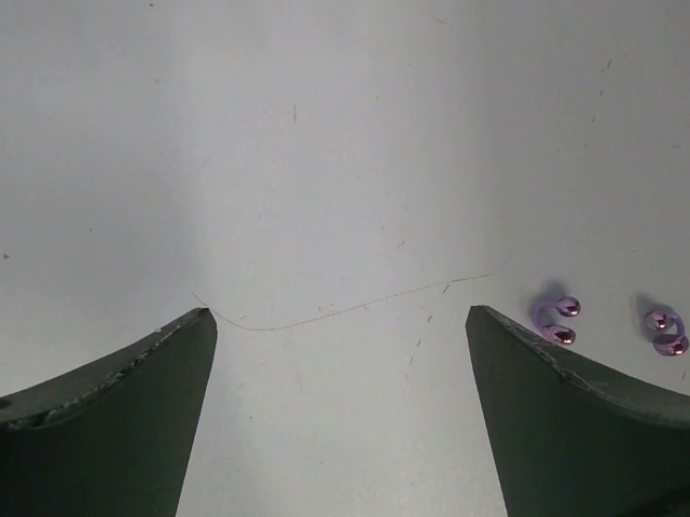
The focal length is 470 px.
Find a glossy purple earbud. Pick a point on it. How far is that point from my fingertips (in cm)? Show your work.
Where the fingertips would meet: pixel (339, 318), depth ~ 14.9 cm
Glossy purple earbud: pixel (670, 344), depth ~ 28.1 cm
Forward = object depth - fingertip depth = 28.1 - 14.9 = 13.2 cm
Right of the fingertips ~ 20.1 cm
Down from the fingertips ~ 3.3 cm
Distance = sqrt(forward**2 + right**2 + down**2) = sqrt(13.2**2 + 20.1**2 + 3.3**2) = 24.3 cm
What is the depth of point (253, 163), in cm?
24.0
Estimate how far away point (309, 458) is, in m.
0.27
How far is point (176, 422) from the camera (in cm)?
11.6
